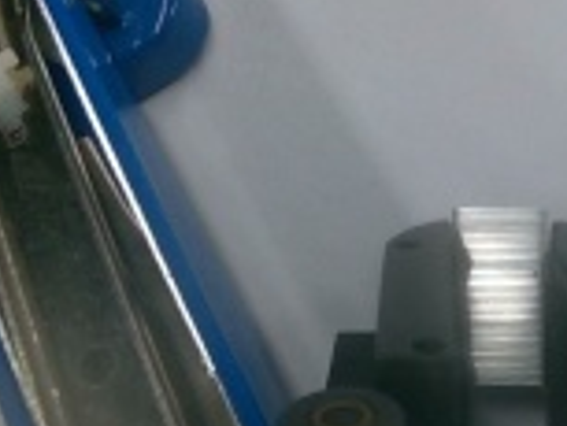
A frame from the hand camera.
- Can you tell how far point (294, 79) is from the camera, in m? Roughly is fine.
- The depth is 0.13 m.
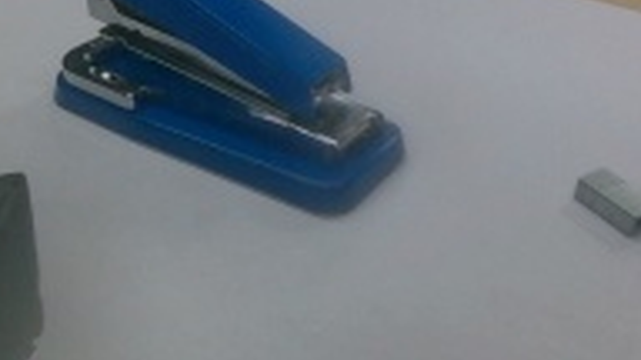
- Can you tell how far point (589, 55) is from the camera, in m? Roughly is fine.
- The depth is 0.32 m.
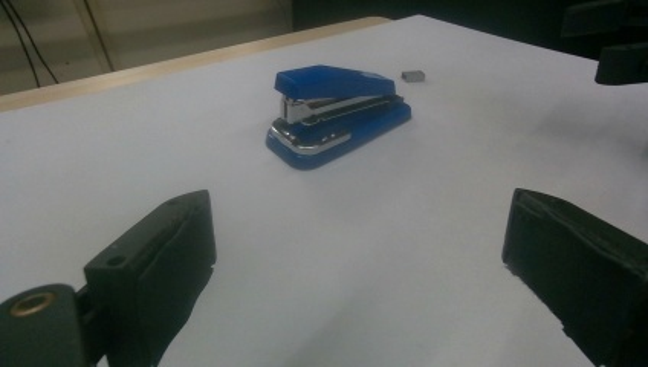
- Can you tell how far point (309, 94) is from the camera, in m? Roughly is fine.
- The depth is 0.23 m.
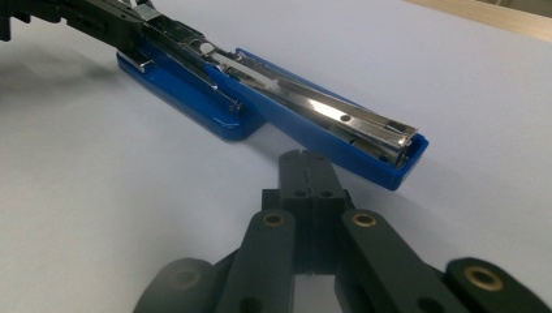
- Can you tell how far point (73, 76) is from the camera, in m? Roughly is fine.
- The depth is 0.21 m.
